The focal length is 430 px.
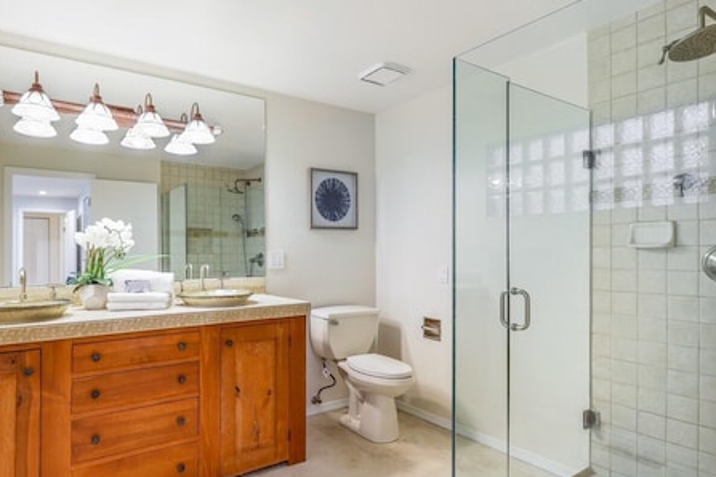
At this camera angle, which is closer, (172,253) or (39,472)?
(39,472)

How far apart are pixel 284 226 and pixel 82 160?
126cm

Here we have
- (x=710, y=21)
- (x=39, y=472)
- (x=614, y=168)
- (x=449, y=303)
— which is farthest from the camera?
(x=449, y=303)

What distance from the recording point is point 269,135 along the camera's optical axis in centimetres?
281

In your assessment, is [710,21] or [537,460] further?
[537,460]

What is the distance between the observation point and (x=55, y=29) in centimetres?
189

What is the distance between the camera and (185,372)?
6.22ft

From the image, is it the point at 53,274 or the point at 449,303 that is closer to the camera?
the point at 53,274

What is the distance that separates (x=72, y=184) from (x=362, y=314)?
190 centimetres

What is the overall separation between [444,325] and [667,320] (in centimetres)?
120

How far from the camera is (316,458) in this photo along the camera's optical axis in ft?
7.68

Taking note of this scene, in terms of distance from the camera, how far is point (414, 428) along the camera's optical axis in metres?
2.84

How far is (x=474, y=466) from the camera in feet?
6.54

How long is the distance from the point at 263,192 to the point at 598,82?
190 cm

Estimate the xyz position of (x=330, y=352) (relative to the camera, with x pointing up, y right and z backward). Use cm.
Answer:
(-76, -19, -277)

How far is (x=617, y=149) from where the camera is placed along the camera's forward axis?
2114 mm

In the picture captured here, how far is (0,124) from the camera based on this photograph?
6.33ft

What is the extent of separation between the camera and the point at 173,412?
1857 mm

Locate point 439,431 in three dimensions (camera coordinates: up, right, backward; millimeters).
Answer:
(-1262, 515, -2818)

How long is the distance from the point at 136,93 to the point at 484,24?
1.86 m

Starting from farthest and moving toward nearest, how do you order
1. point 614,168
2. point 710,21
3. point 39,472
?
point 614,168, point 710,21, point 39,472

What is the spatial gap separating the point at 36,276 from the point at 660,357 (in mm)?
2930

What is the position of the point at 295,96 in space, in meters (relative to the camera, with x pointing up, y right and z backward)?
(0.97, -0.45, -2.93)
